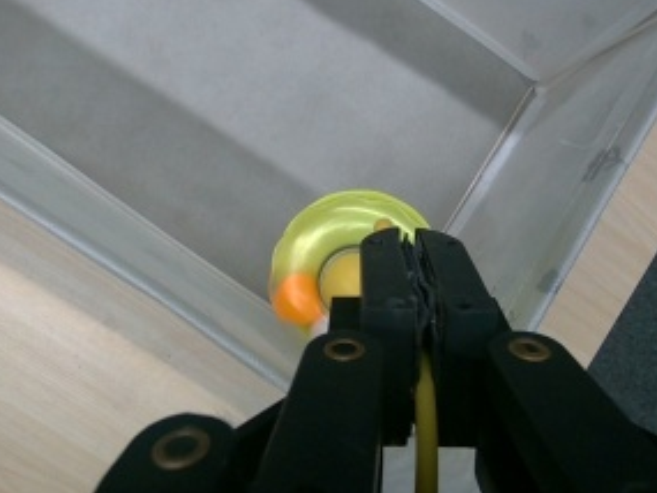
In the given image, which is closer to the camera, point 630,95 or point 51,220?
point 51,220

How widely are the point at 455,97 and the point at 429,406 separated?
13.81 inches

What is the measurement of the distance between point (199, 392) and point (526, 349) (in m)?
0.35

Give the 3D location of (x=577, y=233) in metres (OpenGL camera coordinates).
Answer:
(0.103, 0.005, -0.199)

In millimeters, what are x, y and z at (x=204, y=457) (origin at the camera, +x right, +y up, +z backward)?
(-14, -24, -57)

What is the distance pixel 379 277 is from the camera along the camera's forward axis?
3.74 inches

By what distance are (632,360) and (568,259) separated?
1064mm

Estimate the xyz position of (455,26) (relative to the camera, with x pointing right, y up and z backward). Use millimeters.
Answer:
(101, 176, -390)

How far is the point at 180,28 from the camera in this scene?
38.8cm

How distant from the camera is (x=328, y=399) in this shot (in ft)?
0.21

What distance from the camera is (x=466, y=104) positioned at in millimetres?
389

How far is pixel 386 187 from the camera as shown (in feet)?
1.27

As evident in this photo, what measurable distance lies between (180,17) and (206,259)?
187 millimetres

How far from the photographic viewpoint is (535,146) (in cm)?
33.4

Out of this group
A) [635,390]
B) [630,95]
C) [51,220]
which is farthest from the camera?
[635,390]

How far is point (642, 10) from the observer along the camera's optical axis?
10.38 inches

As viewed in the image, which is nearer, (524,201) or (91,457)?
(524,201)

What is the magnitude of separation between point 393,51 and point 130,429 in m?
0.35

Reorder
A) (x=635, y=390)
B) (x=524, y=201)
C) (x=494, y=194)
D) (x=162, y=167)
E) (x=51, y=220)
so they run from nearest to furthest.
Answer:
(x=51, y=220)
(x=524, y=201)
(x=494, y=194)
(x=162, y=167)
(x=635, y=390)

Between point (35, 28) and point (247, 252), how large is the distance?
230 millimetres

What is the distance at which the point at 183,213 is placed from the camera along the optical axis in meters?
0.38

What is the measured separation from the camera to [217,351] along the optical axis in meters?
0.39
